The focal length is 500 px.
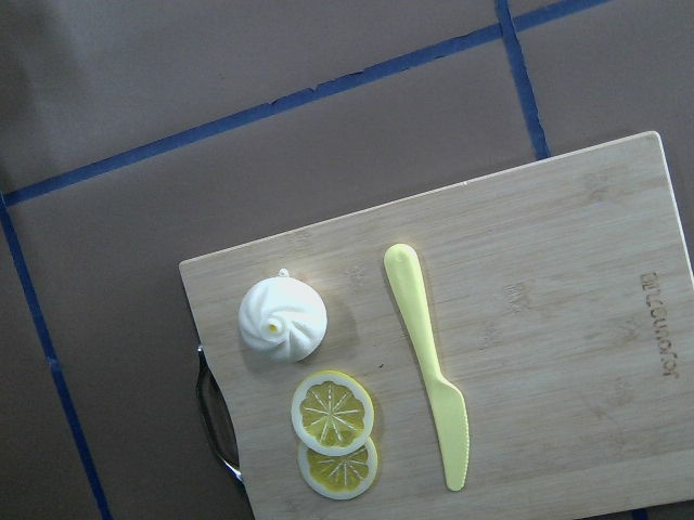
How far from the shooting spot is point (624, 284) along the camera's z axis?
12.61 inches

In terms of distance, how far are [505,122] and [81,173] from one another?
313mm

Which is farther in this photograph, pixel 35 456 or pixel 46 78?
pixel 35 456

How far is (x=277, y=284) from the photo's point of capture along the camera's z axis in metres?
0.33

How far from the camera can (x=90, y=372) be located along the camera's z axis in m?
0.40

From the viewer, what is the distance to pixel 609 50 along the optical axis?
0.32 meters

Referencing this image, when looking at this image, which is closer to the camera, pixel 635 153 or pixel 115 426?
pixel 635 153

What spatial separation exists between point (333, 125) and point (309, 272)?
10.4cm

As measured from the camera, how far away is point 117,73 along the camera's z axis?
37.2 centimetres

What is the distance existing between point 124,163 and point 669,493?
44.5 centimetres

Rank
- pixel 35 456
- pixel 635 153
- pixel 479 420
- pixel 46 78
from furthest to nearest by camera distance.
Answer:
pixel 35 456 → pixel 46 78 → pixel 479 420 → pixel 635 153

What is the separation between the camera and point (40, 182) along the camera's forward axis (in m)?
0.39

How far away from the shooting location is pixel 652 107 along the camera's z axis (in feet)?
1.05

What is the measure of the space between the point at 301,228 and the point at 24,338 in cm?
25.2

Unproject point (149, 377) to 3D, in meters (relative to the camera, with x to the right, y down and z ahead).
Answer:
(-0.155, 0.090, 0.394)

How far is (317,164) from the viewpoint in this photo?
0.36 metres

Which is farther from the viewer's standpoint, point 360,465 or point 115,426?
point 115,426

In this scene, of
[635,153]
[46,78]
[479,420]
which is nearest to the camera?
[635,153]

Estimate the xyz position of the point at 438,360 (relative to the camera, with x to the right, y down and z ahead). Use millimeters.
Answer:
(62, 66, 343)

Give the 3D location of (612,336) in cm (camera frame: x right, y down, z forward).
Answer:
(17.0, 4.7, 32.5)

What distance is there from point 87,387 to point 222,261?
0.532 feet

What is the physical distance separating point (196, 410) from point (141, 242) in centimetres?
13.6

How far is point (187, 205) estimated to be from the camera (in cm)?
37.5
